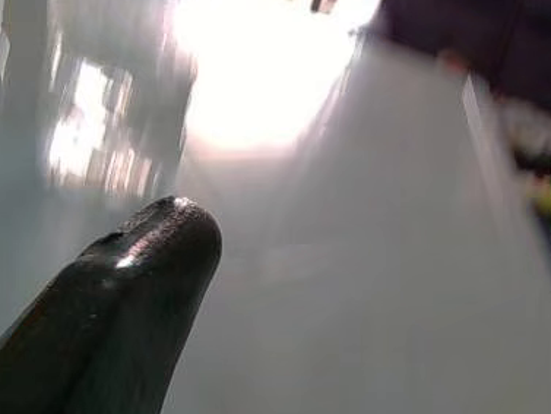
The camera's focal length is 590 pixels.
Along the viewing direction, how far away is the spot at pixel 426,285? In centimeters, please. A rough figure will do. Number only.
25
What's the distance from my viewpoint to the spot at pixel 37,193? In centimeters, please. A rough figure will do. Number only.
24
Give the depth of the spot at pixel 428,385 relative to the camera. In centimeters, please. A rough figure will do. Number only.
20
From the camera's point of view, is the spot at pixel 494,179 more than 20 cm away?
yes
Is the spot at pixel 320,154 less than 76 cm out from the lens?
yes
